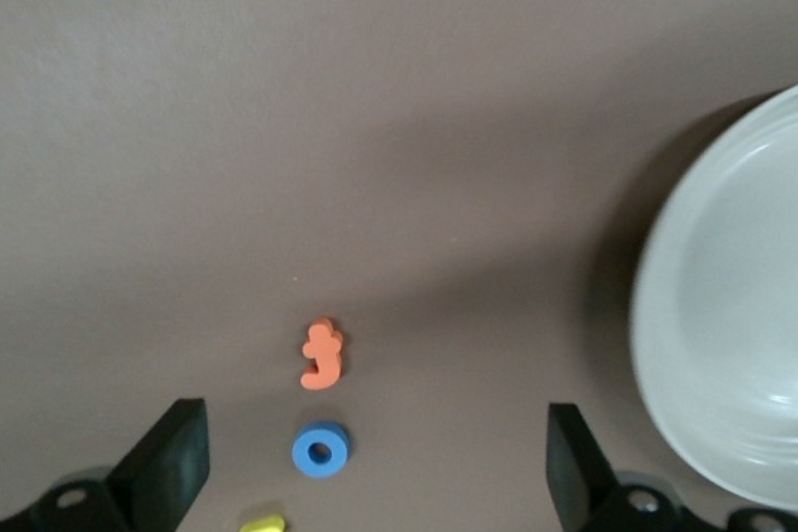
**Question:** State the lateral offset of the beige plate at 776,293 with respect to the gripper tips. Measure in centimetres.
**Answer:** 17.1 right

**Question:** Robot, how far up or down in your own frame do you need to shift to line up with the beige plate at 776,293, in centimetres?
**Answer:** 0.9 up

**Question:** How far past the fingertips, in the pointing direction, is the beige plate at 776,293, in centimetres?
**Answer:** 9.3

